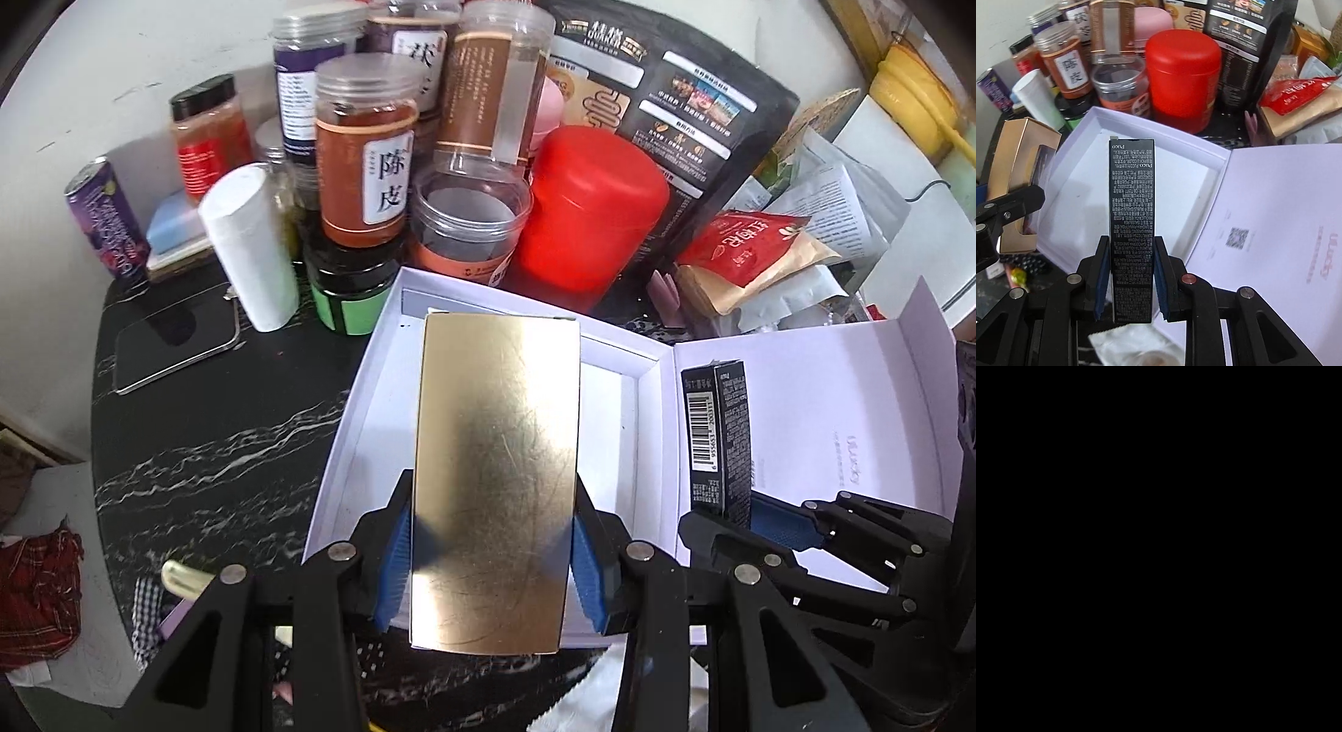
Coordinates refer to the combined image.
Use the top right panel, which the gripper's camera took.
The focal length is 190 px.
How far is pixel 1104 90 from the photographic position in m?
0.245

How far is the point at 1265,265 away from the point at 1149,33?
0.309 meters

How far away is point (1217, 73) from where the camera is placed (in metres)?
0.213

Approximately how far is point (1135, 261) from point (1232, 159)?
178mm

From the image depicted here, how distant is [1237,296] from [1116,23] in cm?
27.0

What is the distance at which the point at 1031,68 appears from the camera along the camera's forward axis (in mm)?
285

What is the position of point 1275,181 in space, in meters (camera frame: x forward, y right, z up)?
(0.169, 0.117, 0.002)

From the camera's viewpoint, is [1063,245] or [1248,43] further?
[1063,245]

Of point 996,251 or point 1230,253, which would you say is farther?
point 1230,253

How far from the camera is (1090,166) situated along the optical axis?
0.302m

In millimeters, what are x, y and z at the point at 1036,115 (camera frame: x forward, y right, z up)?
(288, -219, 127)

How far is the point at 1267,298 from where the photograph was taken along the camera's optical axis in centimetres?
11.3

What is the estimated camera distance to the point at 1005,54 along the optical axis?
0.266m

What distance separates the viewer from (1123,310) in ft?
0.330

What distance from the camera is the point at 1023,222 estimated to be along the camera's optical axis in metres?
0.117

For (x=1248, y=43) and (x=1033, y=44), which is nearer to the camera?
(x=1248, y=43)

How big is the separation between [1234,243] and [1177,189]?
132 millimetres
